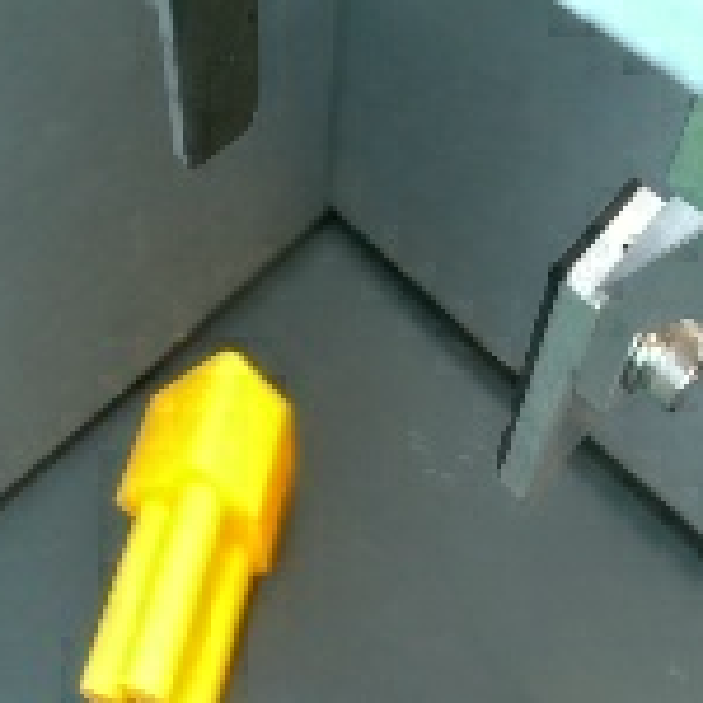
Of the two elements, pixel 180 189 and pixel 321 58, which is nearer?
pixel 180 189

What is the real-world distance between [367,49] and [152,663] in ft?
0.908

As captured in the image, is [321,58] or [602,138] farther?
[321,58]

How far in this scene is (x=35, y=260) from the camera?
0.324 metres

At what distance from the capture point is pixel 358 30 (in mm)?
416

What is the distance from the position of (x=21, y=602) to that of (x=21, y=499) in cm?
4.0

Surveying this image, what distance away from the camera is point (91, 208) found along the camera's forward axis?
0.338m

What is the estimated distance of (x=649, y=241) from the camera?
10.6cm

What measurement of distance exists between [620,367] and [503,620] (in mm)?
211

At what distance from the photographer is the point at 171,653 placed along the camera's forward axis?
0.799 ft

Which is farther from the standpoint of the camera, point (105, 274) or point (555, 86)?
point (555, 86)

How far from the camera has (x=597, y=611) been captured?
1.018ft

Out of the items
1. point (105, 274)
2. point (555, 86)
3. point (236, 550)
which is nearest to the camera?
point (236, 550)

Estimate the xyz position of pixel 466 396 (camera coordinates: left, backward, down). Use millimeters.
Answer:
(-56, -365, 17)

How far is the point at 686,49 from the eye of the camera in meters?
0.070

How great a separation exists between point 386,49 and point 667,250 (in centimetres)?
32.6

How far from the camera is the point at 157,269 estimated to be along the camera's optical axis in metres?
0.357

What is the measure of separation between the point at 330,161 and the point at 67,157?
0.474ft

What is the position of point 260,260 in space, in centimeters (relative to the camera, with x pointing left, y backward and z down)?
(4.9, -39.0, -3.6)

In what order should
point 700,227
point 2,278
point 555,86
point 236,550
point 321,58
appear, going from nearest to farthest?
point 700,227 < point 236,550 < point 2,278 < point 555,86 < point 321,58

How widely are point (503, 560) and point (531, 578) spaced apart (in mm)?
13

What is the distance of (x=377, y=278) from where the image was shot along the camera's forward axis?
15.82 inches

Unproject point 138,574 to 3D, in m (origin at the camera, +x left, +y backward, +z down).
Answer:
(0.080, -0.269, 0.063)
